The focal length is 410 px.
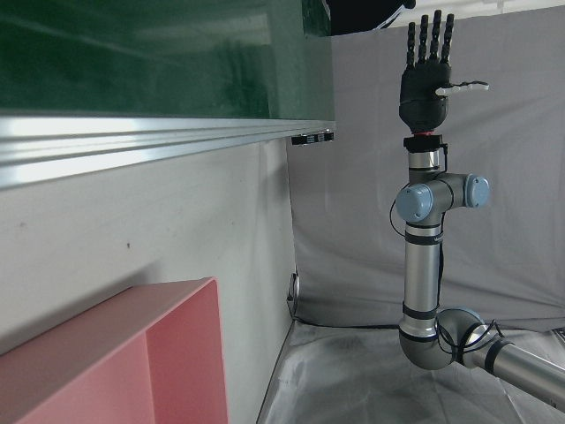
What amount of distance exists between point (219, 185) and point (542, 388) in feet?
2.636

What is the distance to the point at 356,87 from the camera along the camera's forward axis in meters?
1.318

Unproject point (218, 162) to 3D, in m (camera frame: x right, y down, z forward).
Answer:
(-0.126, -0.094, 0.786)

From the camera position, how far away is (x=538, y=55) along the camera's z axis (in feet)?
3.891

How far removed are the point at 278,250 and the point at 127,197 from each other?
790 millimetres

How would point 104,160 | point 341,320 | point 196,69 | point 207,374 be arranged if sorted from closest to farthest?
1. point 104,160
2. point 196,69
3. point 207,374
4. point 341,320

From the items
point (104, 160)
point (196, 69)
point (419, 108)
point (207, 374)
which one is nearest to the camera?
point (104, 160)

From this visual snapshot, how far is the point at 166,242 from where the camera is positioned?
1.912 ft

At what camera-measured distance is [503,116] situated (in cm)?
124.1

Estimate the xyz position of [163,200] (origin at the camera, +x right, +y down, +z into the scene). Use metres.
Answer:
(-0.170, -0.015, 0.578)

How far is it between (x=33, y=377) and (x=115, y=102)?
216 mm

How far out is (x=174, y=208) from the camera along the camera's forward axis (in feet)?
1.999

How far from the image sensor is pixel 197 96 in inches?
8.93

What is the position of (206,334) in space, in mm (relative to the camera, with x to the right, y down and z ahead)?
(-95, 150, 500)

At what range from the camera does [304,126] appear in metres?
0.592

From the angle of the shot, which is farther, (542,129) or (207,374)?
(542,129)

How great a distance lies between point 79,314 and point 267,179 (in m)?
0.780

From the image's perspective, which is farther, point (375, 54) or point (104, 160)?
point (375, 54)

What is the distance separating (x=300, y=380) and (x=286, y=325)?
21.4 cm

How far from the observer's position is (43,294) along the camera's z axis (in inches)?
14.37

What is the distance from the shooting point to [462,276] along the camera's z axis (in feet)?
4.509

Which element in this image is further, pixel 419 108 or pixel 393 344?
pixel 393 344

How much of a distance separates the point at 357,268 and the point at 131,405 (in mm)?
1082
